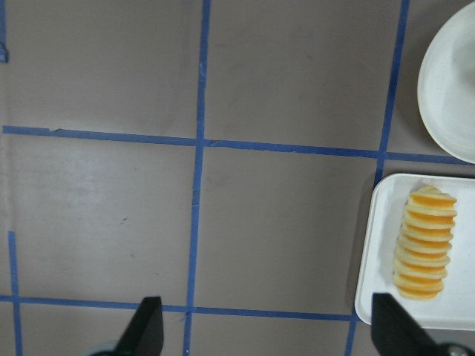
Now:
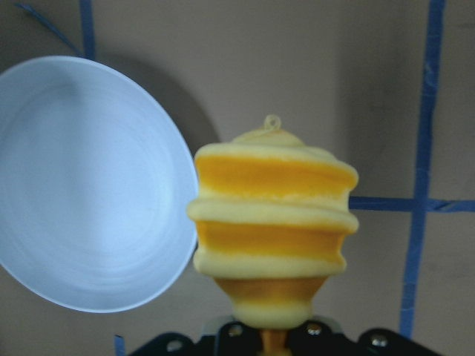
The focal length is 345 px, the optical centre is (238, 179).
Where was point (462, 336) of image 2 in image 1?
[226, 221]
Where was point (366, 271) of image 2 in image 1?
[172, 181]
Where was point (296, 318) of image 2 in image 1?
moved
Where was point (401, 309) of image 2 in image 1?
[193, 205]
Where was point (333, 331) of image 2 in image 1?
on the gripper
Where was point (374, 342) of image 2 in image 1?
on the gripper
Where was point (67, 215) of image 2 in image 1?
out of view
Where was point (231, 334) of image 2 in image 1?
on the gripper
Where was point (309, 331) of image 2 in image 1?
on the gripper
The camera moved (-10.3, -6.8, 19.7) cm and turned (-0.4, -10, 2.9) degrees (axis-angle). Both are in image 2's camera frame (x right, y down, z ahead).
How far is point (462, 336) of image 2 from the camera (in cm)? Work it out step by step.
In image 1: (226, 221)
Lens distortion: small
With the camera's turn undone = (226, 221) rotated by (0.4, 10, -2.9) degrees = (289, 218)
Parallax in x = 289 − 462 = -173 px
Pixels from centre = 289 − 238 = 51 px
Depth = (focal length × move right − pixels from centre × move ahead) ÷ parallax = (345 × (-10.3) − 51 × 19.7) ÷ (-173) = (-3553.5 − 1004.7) ÷ (-173) = -4558.2 ÷ (-173) = 26.3 cm
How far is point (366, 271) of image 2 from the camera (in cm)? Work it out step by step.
In image 1: (172, 181)
Lens distortion: small
With the camera's turn undone = (172, 181) rotated by (0.4, 10, -2.9) degrees = (233, 180)
Parallax in x = 233 − 366 = -133 px
Pixels from centre = 233 − 238 = -5 px
Depth = (focal length × move right − pixels from centre × move ahead) ÷ parallax = (345 × (-10.3) − (-5) × 19.7) ÷ (-133) = (-3553.5 − (-98.5)) ÷ (-133) = -3455 ÷ (-133) = 26.0 cm
